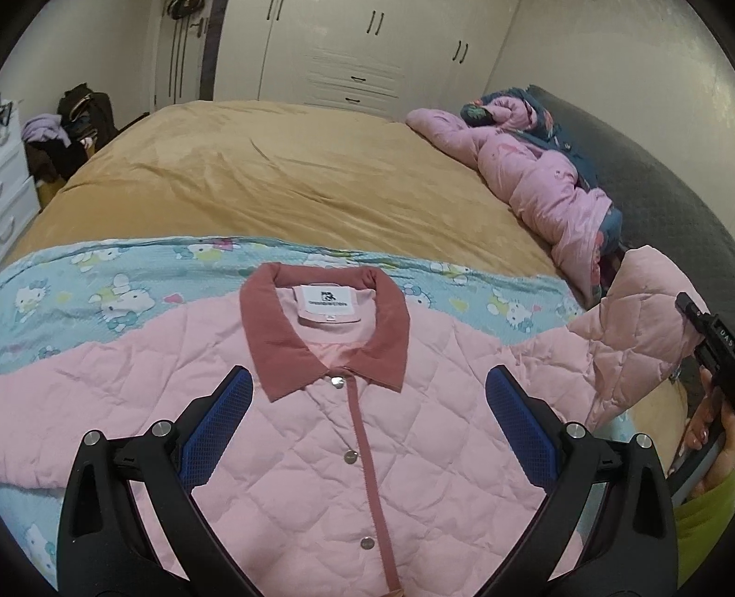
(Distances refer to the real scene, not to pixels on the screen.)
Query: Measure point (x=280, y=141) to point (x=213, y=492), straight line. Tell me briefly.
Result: Somewhere around 37.5 inches.
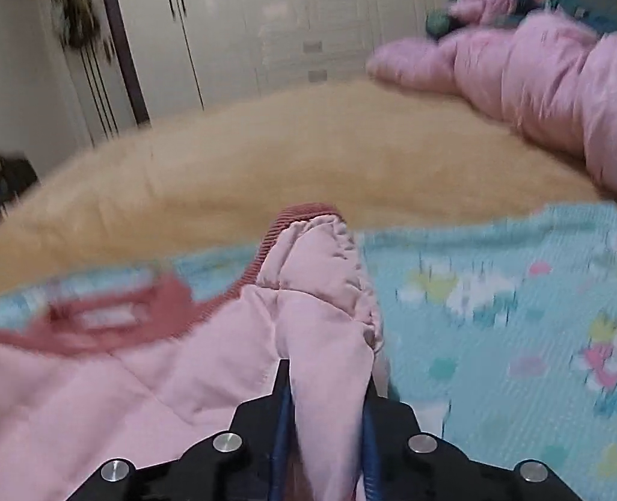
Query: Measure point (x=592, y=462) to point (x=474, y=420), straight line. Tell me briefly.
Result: Somewhere around 3.9 inches.
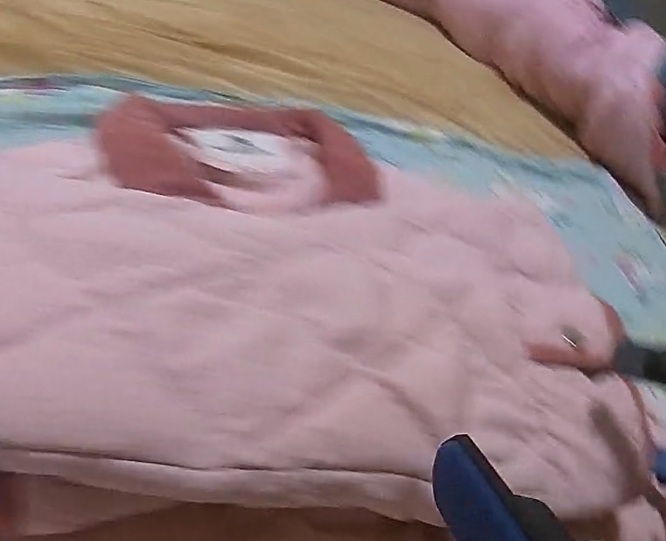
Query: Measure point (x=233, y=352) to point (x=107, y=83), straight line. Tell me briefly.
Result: Somewhere around 16.1 inches.
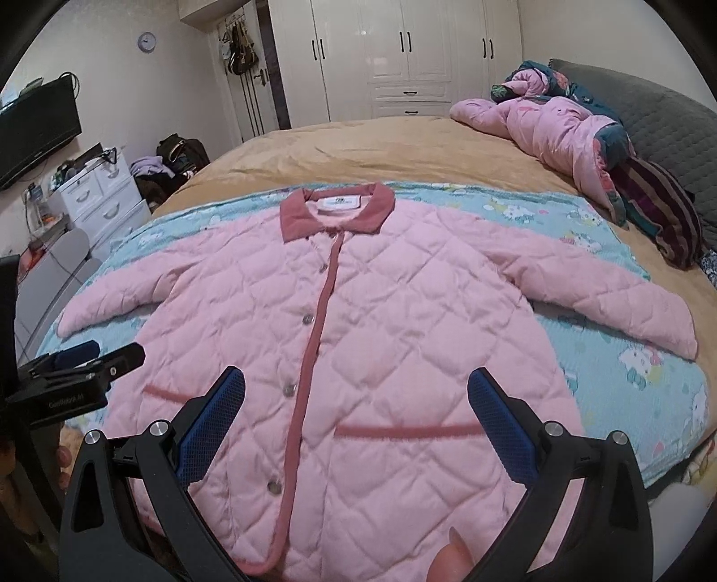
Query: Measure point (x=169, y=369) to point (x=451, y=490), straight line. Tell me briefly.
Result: Somewhere around 13.1 inches.
